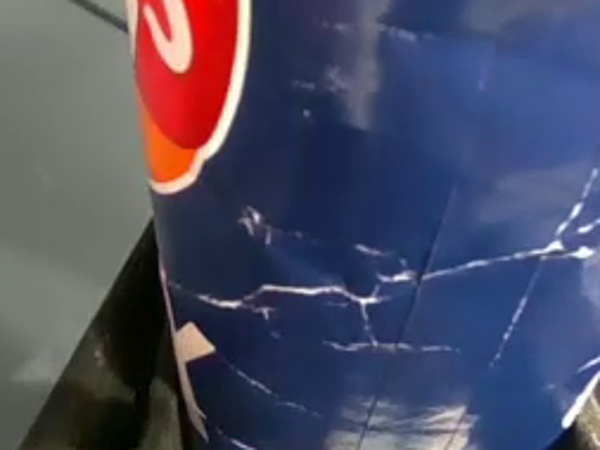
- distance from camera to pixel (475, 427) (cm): 7.9
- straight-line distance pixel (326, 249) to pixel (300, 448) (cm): 3.0
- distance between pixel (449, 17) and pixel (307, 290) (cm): 2.6
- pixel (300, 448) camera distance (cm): 8.1
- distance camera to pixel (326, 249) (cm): 6.0
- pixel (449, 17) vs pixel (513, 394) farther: pixel (513, 394)
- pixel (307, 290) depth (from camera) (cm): 6.4
